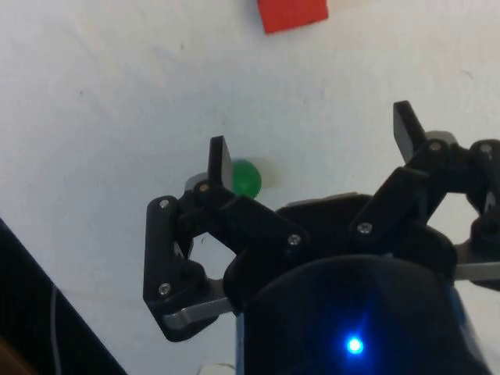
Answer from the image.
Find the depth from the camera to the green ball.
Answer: Approx. 48 cm.
